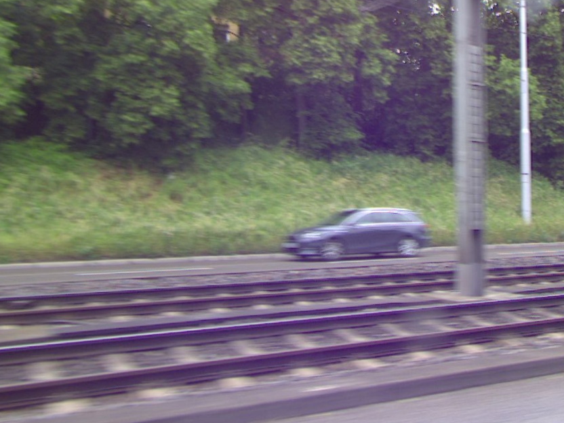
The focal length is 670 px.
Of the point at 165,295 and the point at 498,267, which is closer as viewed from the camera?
the point at 165,295

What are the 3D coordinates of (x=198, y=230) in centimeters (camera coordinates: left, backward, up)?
(239, -2038, -53)

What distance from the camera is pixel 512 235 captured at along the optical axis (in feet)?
84.9

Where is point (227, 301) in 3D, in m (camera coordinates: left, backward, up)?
(0.75, -9.77, -1.23)

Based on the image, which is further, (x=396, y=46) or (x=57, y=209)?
(x=396, y=46)

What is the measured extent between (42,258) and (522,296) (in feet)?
42.3

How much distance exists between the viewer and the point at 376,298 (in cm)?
971

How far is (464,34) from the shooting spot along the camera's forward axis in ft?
33.7

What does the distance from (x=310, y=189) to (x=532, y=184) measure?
502 inches

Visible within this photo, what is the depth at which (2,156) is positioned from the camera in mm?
21759

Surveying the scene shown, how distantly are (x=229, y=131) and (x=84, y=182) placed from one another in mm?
14633

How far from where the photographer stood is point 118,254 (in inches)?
752

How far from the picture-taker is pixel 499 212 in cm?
2703

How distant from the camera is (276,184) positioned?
24765 mm

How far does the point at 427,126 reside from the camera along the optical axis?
102 feet

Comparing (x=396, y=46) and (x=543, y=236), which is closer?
(x=543, y=236)

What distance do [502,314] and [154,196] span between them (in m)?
15.1

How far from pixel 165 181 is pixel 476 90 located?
46.4 ft

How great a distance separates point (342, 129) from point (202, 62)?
23.3ft

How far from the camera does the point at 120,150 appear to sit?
945 inches

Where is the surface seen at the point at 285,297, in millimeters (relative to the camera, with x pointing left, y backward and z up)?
(-76, -10086, -1235)

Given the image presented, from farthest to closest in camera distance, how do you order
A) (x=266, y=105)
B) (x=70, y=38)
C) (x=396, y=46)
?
(x=266, y=105)
(x=396, y=46)
(x=70, y=38)

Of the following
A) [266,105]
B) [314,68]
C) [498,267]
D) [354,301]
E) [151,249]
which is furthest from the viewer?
[266,105]
